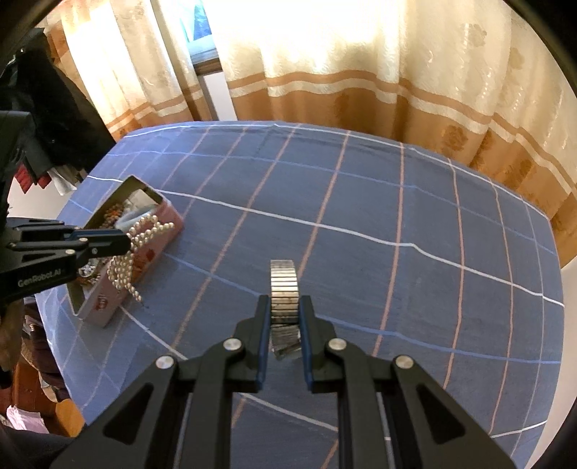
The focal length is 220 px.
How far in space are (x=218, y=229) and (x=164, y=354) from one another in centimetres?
15.6

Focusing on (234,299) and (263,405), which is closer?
(263,405)

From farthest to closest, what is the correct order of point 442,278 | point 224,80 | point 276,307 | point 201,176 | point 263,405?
point 224,80, point 201,176, point 442,278, point 263,405, point 276,307

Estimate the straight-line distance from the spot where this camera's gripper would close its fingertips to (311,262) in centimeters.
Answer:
9.5

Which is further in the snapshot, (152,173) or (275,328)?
(152,173)

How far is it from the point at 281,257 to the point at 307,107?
0.59 m

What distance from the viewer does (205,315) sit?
0.672ft

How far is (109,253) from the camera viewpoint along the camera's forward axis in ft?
0.45

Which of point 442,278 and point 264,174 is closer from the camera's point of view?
point 442,278

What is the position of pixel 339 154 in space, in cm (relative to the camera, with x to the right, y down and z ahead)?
(8.3, -13.1, 29.3)

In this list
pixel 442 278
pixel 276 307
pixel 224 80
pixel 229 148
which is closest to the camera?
pixel 276 307

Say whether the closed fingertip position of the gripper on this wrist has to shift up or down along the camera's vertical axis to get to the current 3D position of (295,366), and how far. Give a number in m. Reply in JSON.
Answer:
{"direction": "down", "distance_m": 0.066}

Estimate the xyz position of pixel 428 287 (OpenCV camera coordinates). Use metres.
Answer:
(0.145, 0.041, 0.181)

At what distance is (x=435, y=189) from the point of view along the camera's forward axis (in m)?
0.24

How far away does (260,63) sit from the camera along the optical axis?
1.803ft

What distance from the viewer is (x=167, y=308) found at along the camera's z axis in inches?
8.39

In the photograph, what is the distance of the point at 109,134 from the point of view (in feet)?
2.72

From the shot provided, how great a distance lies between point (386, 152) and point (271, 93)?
0.46 m

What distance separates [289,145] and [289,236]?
0.17m

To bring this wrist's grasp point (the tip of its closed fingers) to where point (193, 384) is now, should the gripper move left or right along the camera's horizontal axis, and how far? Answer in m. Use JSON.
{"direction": "left", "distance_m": 0.033}

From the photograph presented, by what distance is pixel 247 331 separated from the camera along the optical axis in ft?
0.29

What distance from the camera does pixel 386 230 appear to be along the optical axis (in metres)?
0.22

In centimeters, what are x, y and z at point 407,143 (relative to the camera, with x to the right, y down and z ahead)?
(39.6, -32.4, 55.8)

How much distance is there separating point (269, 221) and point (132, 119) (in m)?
1.19

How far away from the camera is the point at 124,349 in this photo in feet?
0.62

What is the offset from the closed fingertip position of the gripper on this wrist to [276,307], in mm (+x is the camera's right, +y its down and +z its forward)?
(-4, -4, -14)

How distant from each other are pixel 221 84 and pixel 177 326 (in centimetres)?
90.1
